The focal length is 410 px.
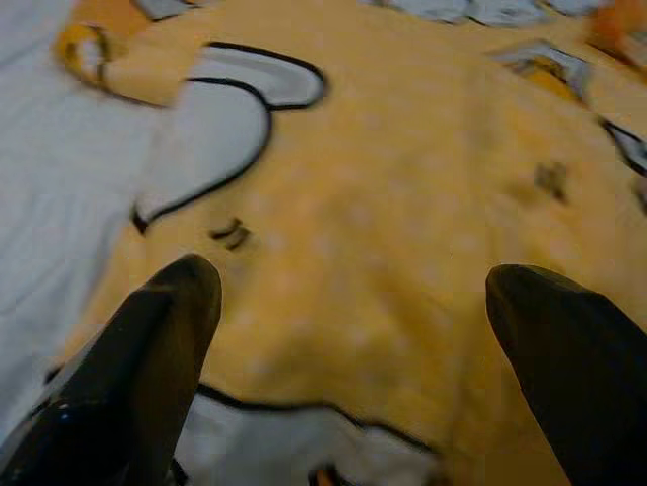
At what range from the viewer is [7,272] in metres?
0.24

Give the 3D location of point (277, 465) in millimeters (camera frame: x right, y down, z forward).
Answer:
(-28, 136, 247)

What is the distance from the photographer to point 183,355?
7.8 centimetres

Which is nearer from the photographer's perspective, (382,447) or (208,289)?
(208,289)

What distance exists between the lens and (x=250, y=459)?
23.5 centimetres

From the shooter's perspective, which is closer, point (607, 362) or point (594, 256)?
point (607, 362)

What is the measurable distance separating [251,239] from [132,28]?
0.33 meters

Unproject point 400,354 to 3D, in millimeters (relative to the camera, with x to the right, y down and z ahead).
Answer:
(45, 66, 238)

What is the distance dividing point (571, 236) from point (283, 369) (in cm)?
19.4

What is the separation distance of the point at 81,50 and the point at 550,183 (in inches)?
16.41

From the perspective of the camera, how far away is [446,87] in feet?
0.96

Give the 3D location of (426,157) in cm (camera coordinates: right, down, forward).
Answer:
(6.5, -5.4, 26.0)

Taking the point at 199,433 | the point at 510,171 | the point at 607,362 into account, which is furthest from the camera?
the point at 510,171

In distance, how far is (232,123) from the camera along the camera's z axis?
10.75 inches

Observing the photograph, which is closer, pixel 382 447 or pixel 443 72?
pixel 382 447

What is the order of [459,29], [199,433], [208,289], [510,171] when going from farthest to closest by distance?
[459,29]
[510,171]
[199,433]
[208,289]

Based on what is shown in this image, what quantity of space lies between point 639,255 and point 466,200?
110 mm

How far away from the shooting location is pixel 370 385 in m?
0.24

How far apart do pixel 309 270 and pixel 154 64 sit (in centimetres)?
25.7

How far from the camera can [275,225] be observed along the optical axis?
0.785 ft

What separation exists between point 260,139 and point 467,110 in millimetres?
145

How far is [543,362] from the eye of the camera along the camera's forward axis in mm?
81

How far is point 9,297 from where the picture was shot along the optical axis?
0.779ft
